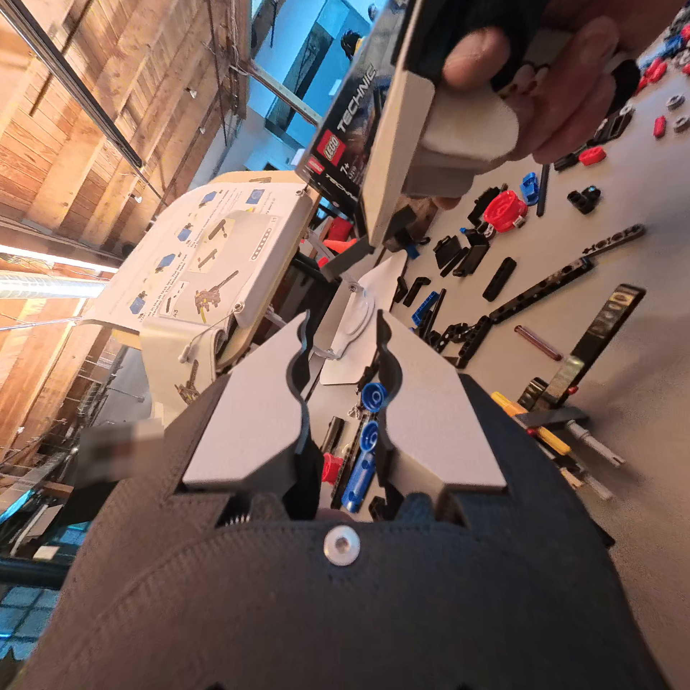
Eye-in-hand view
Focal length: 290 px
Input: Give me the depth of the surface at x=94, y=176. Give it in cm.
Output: Approximately 415.6 cm
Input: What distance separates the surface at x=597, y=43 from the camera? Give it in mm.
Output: Approximately 123 mm
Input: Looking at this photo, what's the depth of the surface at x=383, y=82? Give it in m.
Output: Approximately 0.359 m
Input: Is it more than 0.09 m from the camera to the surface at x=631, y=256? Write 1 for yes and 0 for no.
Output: 1
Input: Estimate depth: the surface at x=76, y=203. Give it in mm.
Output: Approximately 4081 mm
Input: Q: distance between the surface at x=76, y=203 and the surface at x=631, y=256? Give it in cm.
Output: Approximately 588.6 cm
